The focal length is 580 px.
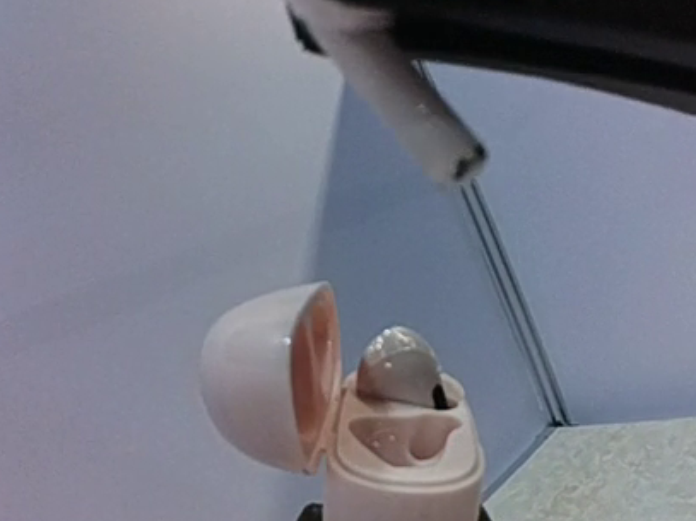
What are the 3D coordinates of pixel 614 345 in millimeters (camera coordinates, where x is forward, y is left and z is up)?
(894, -442, -147)

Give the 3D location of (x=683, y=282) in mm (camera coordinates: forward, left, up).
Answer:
(766, -496, -38)

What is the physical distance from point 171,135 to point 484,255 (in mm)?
578

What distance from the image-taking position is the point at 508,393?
0.972 metres

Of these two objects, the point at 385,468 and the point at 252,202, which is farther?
the point at 252,202

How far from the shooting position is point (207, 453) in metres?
0.656

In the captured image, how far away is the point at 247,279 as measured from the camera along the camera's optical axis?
742 millimetres

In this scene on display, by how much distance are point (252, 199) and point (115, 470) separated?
0.389 m

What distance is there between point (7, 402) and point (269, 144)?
1.588 feet

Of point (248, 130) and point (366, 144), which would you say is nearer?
point (248, 130)

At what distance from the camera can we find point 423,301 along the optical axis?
35.74 inches

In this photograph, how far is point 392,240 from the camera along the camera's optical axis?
89.8 cm

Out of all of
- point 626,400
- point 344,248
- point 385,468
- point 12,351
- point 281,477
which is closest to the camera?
point 385,468

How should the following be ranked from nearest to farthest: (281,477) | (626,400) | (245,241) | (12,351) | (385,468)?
(385,468) < (12,351) < (281,477) < (245,241) < (626,400)

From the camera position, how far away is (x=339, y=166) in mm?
871

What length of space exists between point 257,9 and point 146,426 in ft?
2.043

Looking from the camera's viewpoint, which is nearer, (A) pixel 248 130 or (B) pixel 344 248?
(A) pixel 248 130

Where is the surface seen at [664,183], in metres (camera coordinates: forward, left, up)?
(0.745, -0.453, 0.107)

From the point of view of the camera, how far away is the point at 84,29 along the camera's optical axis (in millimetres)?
668

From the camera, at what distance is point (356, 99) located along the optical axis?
91.6cm

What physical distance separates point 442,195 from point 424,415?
3.052ft

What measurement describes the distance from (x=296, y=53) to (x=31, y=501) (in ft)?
2.365

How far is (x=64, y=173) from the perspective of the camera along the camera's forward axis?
627 millimetres
